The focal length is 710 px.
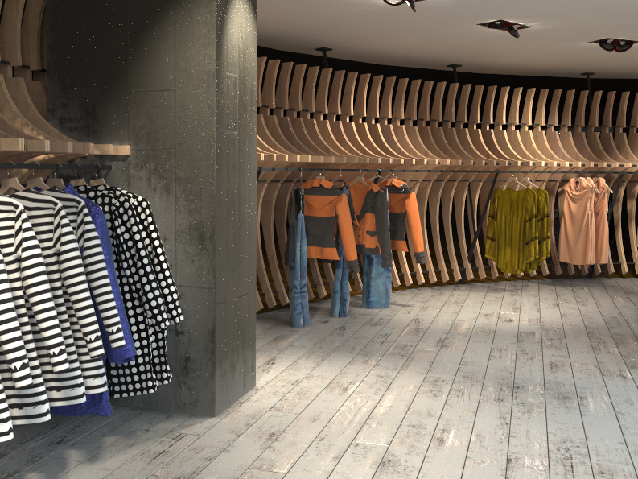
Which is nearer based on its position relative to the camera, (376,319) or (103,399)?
(103,399)

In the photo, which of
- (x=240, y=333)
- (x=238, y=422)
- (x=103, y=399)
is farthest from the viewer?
(x=240, y=333)

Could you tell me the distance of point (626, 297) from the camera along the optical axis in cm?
835

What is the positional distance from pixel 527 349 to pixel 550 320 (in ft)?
4.34

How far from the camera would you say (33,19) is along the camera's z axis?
14.4 ft

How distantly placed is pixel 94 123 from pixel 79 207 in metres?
0.94

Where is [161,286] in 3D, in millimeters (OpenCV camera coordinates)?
(-862, 259, 3872)

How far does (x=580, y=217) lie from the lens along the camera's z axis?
8.94 m

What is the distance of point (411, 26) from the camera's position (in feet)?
21.9

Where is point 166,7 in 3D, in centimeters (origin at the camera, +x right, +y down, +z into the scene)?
(-85, -130, 396)

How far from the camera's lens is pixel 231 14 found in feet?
13.4

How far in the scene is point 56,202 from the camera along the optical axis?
10.6 feet

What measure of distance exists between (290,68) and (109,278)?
13.9 ft

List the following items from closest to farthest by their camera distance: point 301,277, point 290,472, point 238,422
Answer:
1. point 290,472
2. point 238,422
3. point 301,277

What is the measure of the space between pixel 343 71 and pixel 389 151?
41.3 inches

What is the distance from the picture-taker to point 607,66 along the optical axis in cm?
920

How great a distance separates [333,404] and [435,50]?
16.3 ft

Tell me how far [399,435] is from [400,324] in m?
2.82

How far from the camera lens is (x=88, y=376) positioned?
3460 millimetres

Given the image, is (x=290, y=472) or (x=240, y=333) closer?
(x=290, y=472)

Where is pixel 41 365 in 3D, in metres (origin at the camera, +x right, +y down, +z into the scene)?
(-1.31, 0.59, 3.33)

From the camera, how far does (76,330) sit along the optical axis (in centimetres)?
346

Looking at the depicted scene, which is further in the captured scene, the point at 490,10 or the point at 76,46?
the point at 490,10
